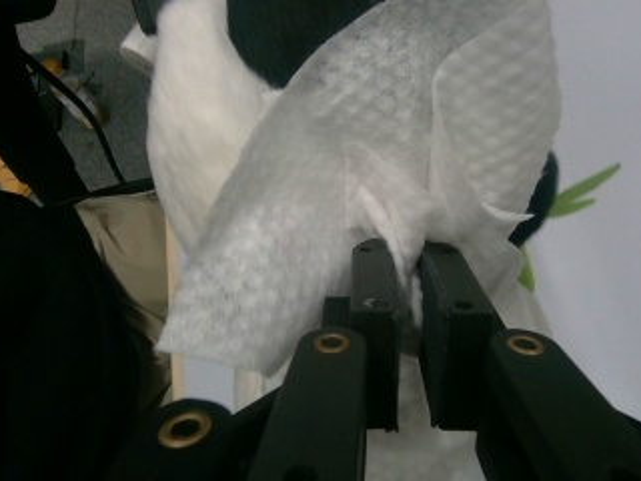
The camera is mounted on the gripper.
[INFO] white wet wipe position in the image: (375,171)
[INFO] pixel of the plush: (195,111)
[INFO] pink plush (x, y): not in this picture
